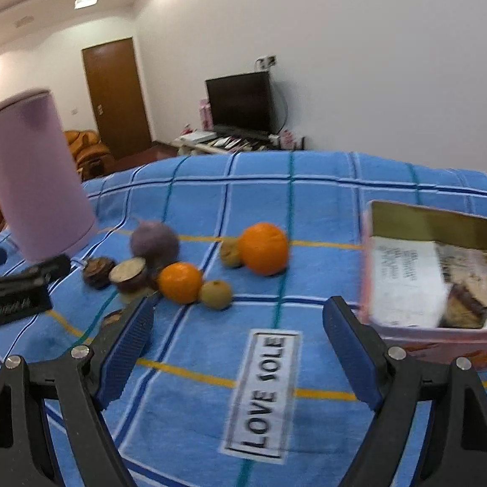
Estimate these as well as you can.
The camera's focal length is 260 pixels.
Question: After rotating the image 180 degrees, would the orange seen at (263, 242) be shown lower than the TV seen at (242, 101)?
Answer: No

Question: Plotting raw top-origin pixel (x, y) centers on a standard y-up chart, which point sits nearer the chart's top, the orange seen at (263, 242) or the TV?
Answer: The orange

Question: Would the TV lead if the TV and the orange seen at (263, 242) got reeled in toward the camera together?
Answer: No

